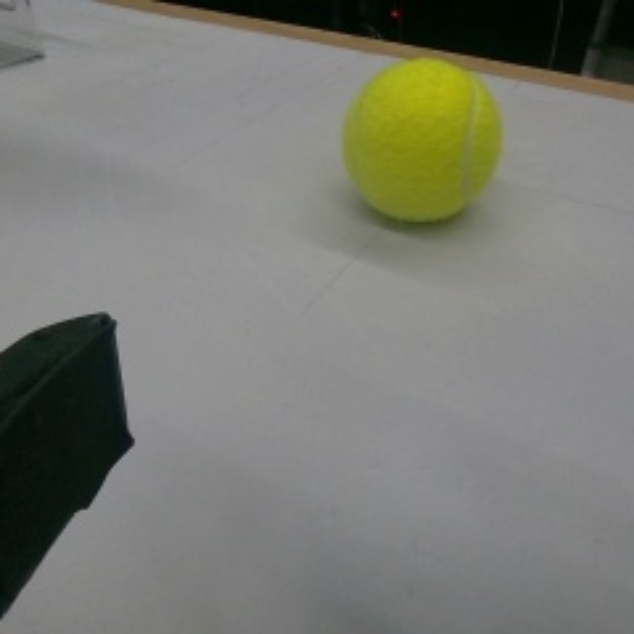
Quick one: is the tennis ball at <423, 114> under 10 centimetres wide? Write 1 for yes and 0 for no.

1

Give me the range from the camera to the tennis ball at <423, 114>. I need it in centimeters.

21.2 centimetres

